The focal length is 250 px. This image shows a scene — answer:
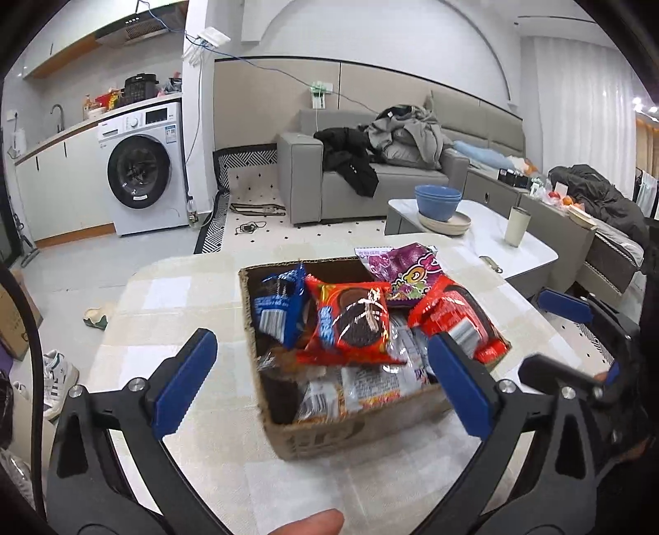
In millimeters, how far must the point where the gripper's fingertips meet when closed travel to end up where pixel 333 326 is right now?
59

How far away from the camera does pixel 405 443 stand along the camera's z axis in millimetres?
233

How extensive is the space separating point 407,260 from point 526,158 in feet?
15.70

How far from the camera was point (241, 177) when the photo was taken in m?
2.46

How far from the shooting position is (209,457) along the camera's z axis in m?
0.21

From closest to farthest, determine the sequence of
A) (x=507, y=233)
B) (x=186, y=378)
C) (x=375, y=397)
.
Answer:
(x=186, y=378)
(x=375, y=397)
(x=507, y=233)

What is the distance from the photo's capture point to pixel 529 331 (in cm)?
37.6

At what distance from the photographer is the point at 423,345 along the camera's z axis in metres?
0.21

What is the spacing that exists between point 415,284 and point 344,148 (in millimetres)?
1808

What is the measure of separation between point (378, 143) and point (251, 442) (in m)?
2.51

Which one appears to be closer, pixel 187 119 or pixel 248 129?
pixel 187 119

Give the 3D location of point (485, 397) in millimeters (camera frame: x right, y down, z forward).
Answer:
(53, 44, 62)

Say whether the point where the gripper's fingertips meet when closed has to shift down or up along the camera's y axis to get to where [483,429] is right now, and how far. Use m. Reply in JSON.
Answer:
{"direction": "down", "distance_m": 0.020}

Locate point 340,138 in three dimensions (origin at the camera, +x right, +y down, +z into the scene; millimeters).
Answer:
(129, -937, 1759)

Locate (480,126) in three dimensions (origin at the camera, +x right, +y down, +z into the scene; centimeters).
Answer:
(226.7, -197.2, 274.7)

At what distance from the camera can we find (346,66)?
2.14 meters

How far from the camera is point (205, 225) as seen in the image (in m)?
2.07

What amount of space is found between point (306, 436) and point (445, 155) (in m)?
2.69

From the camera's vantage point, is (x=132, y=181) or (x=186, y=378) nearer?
(x=186, y=378)

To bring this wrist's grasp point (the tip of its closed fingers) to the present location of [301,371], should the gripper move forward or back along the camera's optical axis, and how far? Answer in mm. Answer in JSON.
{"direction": "forward", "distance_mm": 75}

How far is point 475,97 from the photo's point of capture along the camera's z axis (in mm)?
2564

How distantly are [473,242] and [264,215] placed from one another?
1.76m

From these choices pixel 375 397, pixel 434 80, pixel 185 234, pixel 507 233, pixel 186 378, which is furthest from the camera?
pixel 434 80

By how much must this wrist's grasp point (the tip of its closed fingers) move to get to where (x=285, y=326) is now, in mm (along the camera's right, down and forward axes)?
(-32, 20, 84)

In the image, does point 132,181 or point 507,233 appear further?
point 132,181

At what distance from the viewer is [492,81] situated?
2.44 m

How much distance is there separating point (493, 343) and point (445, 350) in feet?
0.53
